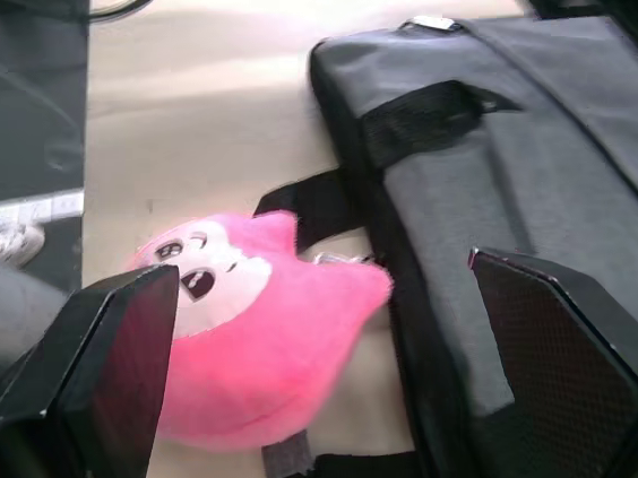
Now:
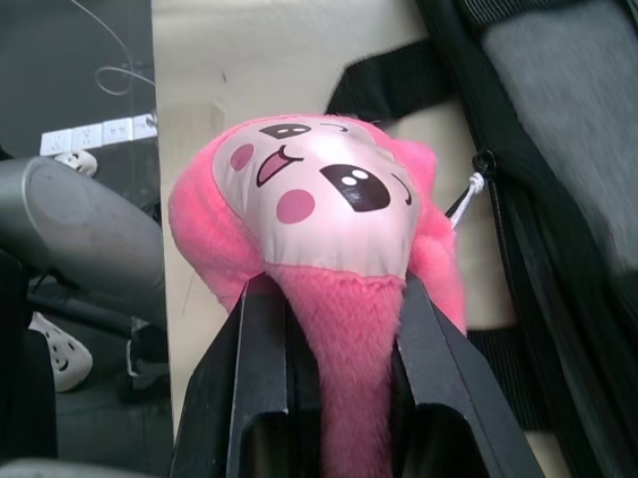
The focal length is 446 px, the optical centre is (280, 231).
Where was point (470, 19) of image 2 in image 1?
[372, 155]
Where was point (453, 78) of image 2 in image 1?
[360, 207]
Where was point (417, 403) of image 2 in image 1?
on the gripper
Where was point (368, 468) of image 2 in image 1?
out of view
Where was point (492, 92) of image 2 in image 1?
[393, 223]
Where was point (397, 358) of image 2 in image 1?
on the gripper
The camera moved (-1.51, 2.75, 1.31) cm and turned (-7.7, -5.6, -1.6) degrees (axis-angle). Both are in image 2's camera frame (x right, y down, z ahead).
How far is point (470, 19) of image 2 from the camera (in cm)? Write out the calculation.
Match in image 1: (372, 155)
Lens distortion: small
Without the rotation = (372, 155) rotated by (7.7, 5.6, 1.6) degrees = (426, 92)
Parallax in y = 92 - 19 = 73 px
Pixels from centre = 92 - 231 = -139 px
Depth = (focal length * move down - pixels from centre * move ahead) / parallax = (446 * 2.75 - (-139) * 1.31) / 73 = (1226.5 - (-182.09)) / 73 = 1408.59 / 73 = 19.3 cm
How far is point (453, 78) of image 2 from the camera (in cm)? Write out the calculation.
Match in image 1: (360, 207)
Lens distortion: small
Without the rotation = (360, 207) rotated by (7.7, 5.6, 1.6) degrees = (409, 148)
Parallax in y = 148 - 78 = 70 px
Pixels from centre = 148 - 231 = -83 px
Depth = (focal length * move down - pixels from centre * move ahead) / parallax = (446 * 2.75 - (-83) * 1.31) / 70 = (1226.5 - (-108.73)) / 70 = 1335.23 / 70 = 19.1 cm
